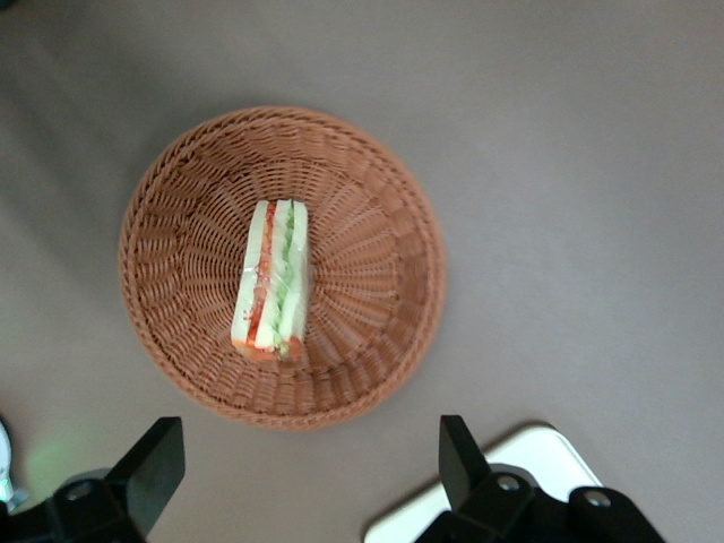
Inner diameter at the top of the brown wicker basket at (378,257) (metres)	0.27 meters
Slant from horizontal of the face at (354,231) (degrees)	5°
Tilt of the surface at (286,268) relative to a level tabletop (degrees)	50°
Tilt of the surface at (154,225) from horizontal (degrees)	63°
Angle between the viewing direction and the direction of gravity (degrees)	12°
